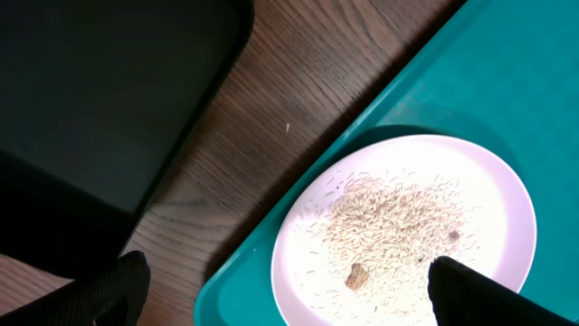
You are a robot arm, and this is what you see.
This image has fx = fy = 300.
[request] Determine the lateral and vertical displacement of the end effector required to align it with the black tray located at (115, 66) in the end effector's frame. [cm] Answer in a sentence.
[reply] Depth aside, aligning with the black tray needs a move of 10.3 cm left and 4.8 cm up.
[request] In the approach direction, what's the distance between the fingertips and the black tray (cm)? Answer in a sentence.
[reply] The forward distance from the fingertips along the gripper's axis to the black tray is 10.8 cm.
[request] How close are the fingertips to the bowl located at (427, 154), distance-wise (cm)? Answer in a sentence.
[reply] The Euclidean distance from the gripper fingertips to the bowl is 13.5 cm.
